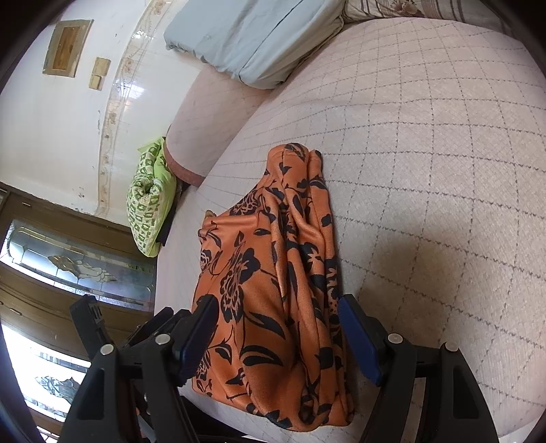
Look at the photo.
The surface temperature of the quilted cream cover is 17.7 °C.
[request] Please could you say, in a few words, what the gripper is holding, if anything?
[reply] Nothing, its fingers are open
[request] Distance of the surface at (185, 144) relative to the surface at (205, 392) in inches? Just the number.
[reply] 27.5
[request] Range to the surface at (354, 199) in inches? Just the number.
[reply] 6.7
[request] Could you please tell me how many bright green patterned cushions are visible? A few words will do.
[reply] Just one
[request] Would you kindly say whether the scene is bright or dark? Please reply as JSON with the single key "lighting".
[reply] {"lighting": "bright"}
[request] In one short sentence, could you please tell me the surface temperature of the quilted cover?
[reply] The quilted cover's surface temperature is 17.7 °C.
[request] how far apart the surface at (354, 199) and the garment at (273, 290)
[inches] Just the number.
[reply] 4.0
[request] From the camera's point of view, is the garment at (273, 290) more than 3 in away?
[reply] yep
